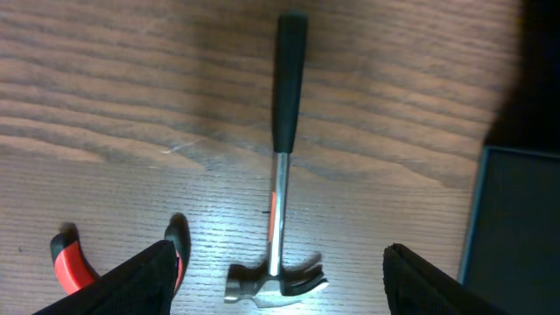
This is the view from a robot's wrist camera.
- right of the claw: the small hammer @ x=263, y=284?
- No.
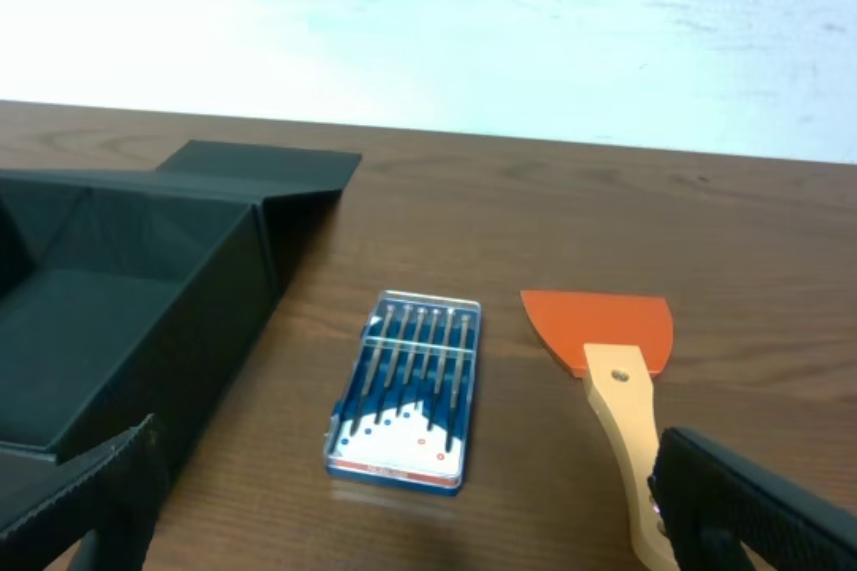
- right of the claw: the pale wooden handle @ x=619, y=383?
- Yes.
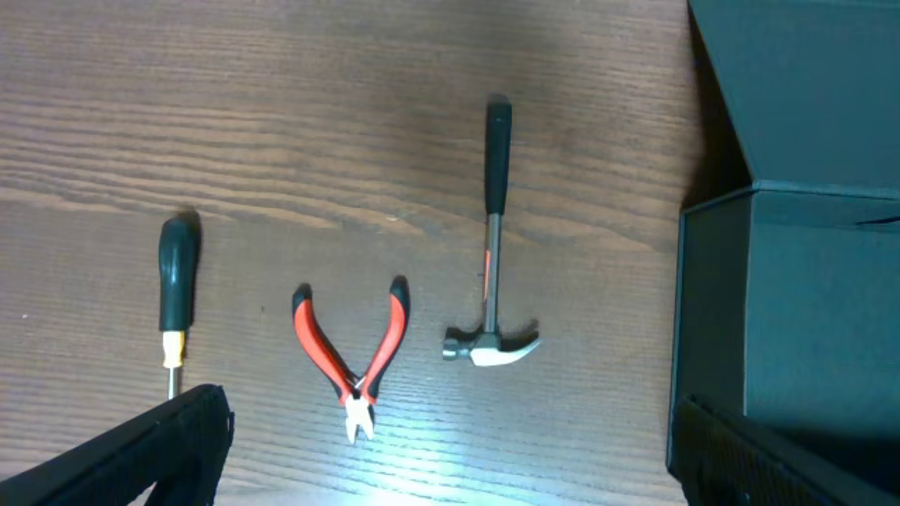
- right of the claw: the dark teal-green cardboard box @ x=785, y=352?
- Yes.
